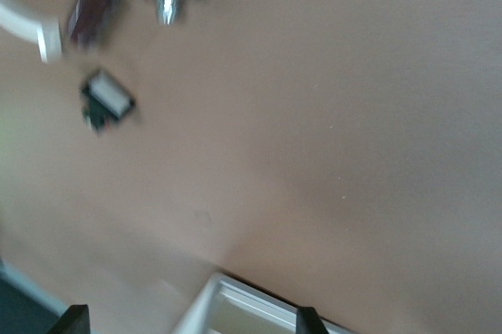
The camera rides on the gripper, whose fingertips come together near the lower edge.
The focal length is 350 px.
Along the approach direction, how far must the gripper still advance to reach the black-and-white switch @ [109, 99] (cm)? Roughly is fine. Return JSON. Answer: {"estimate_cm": 20}
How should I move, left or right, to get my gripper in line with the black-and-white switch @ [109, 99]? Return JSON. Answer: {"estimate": "left"}
